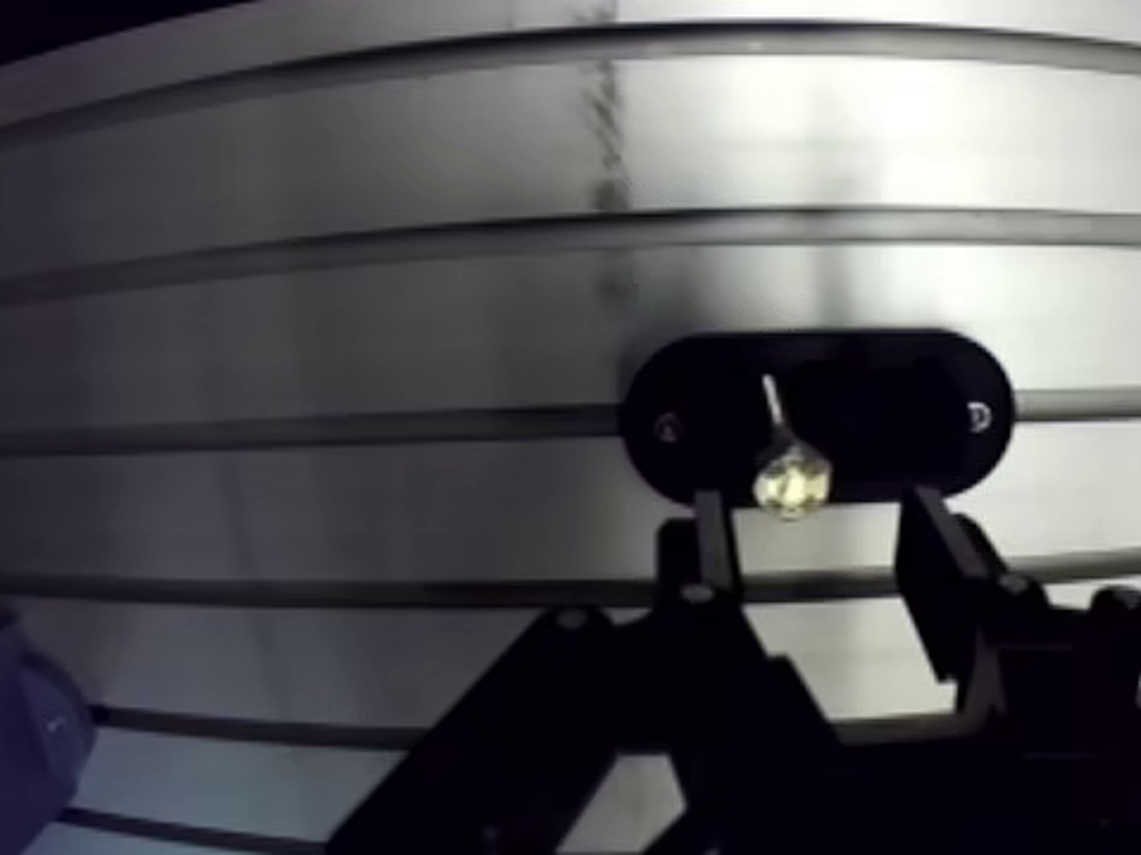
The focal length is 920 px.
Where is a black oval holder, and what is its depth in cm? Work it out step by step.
Position in the image: (894, 391)
Edges: (620, 423), (1015, 410)
Size in the image = √((1015 − 620)² + (423 − 410)²) = 395 px
True size ≈ 10.5 cm
Depth = focal length × true size ÷ size in the image = 920 × 10.5 ÷ 395 = 24.5 cm
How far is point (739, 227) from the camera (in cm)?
23.5
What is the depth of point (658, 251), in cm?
23.3
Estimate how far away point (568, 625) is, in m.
0.13
